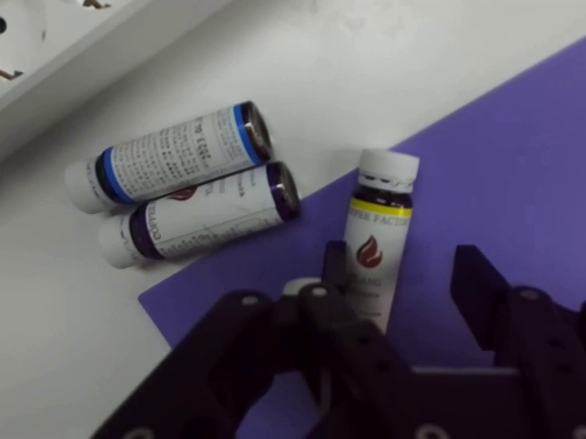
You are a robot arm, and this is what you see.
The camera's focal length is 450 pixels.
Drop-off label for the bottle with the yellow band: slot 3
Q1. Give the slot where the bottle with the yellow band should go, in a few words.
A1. Slot 3

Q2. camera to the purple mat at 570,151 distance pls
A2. 17.1 centimeters

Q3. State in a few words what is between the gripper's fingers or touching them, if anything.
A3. A small bottle with a yellow band

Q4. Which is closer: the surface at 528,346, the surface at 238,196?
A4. The surface at 528,346

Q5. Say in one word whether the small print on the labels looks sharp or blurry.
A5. Blurry

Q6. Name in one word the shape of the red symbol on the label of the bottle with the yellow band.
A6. Flame

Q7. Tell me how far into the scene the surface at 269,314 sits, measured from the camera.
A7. 11.6 centimeters

